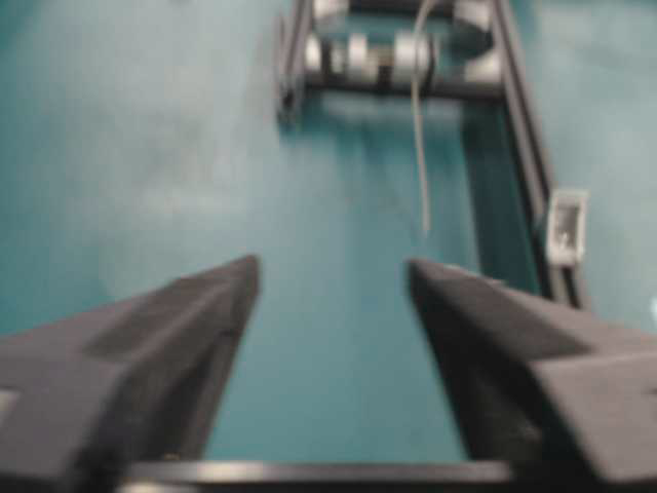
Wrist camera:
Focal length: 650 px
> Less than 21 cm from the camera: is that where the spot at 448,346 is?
yes
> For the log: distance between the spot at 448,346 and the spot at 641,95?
approx. 48.1 cm
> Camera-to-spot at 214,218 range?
approx. 41.2 cm
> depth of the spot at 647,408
approx. 8.8 cm
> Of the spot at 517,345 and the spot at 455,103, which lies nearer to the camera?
the spot at 517,345
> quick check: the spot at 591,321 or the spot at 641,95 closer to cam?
the spot at 591,321
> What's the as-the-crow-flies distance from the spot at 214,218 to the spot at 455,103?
approx. 19.9 cm
